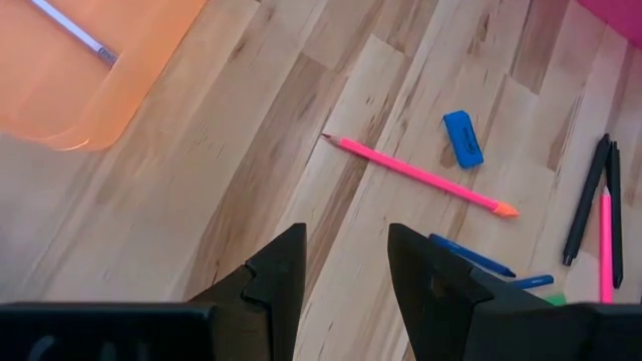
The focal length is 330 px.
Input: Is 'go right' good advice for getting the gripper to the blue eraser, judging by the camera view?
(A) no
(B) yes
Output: (B) yes
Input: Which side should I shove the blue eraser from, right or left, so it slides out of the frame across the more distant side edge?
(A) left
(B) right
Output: (B) right
